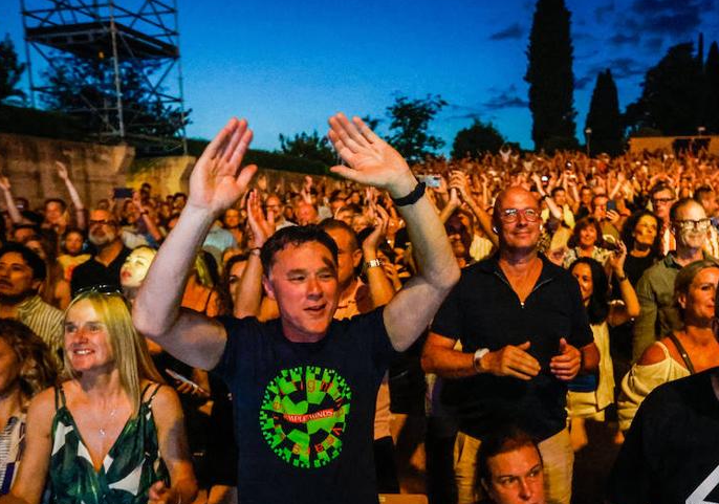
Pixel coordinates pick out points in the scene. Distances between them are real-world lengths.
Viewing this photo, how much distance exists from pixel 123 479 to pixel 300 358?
88 centimetres

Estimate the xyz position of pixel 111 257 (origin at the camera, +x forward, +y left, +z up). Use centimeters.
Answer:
(627, 238, -8)

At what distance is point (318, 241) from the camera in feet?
7.56

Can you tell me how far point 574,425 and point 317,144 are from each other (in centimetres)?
5063

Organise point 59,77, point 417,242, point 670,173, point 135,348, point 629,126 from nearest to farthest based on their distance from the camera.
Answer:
point 417,242
point 135,348
point 670,173
point 59,77
point 629,126

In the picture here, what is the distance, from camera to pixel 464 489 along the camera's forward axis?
3268 mm

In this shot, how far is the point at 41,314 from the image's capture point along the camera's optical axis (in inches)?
157

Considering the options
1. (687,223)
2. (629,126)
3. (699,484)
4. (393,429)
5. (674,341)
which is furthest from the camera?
(629,126)

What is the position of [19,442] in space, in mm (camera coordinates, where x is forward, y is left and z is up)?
(2639, 1397, -801)

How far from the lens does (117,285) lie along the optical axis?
5291 millimetres

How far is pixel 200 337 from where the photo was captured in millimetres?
2178

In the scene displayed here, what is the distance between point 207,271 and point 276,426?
3461 millimetres

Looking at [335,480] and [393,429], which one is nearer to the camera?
[335,480]

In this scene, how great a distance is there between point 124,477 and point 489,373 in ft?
5.98

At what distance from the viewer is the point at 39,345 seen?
9.37 feet

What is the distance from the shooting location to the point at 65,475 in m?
2.44

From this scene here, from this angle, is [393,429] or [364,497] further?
[393,429]

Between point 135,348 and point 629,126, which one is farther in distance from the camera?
point 629,126

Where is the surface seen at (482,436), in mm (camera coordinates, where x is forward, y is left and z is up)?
(3219, -682, -1022)

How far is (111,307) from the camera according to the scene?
2.62 m

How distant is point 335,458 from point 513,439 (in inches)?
28.1

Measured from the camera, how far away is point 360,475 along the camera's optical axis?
2271mm

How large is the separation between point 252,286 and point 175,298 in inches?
73.0
